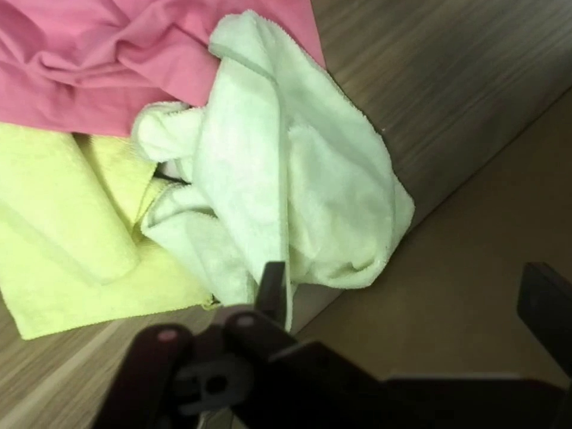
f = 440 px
The depth offset of pixel (438, 137) relative to pixel (506, 333) is 13 cm.
Pixel (361, 328) lies at roughly 30 cm from the camera.
Between pixel (70, 76) and pixel (466, 100), the one that comes first in depth is pixel (70, 76).
The range from the camera to pixel (96, 196) is 31 cm.
